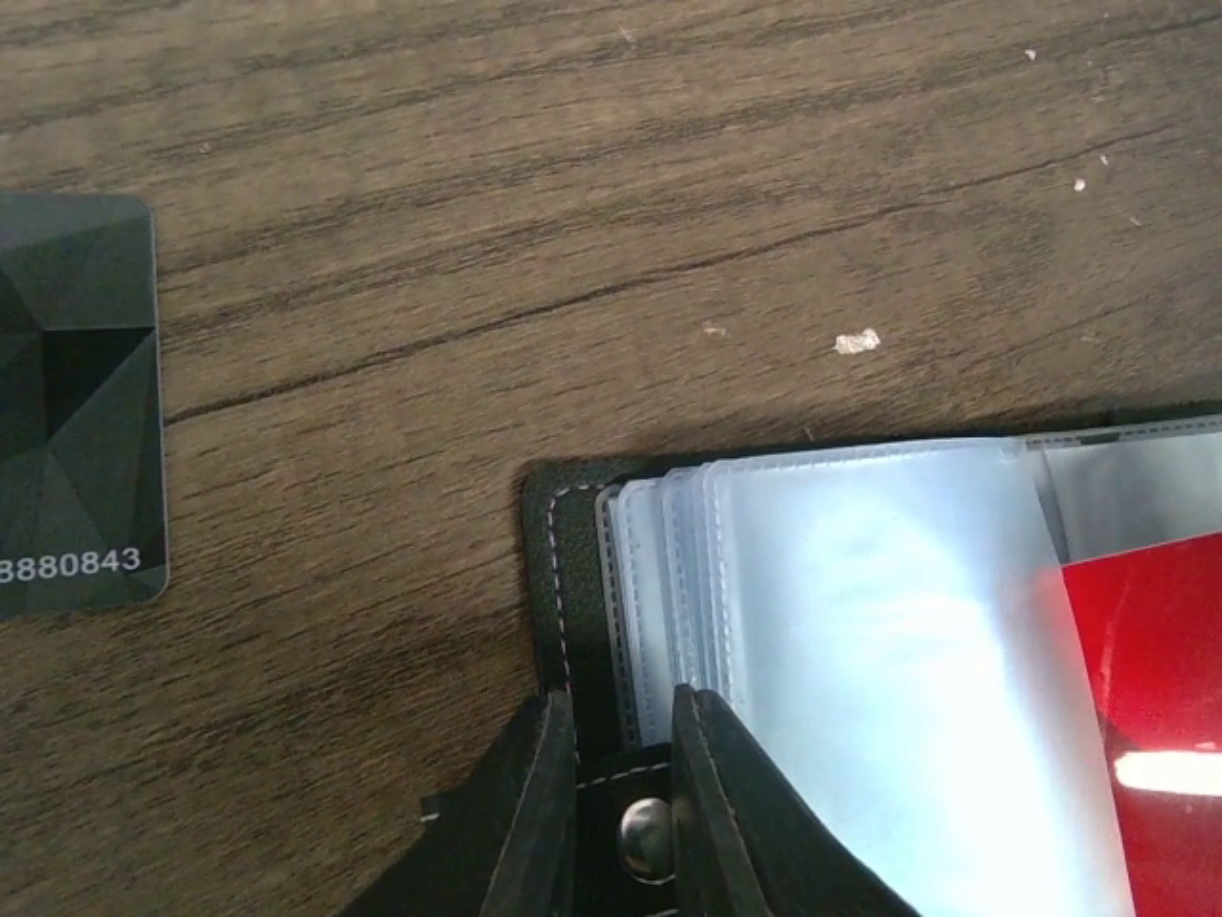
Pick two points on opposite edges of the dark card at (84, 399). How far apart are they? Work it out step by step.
Physical span ~ 5.3 cm
Edges: (84, 197), (84, 608)
Apparent span = 608 - 197 = 411 px
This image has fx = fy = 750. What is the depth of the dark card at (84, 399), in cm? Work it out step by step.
Distance = focal length * physical span / apparent span = 750 * 5.3 / 411 = 9.7 cm
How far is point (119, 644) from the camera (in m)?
0.091
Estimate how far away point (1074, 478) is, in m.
0.121
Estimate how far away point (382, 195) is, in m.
0.108
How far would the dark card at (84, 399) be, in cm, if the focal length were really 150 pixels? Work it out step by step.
Distance = focal length * physical span / apparent span = 150 * 5.3 / 411 = 1.9 cm
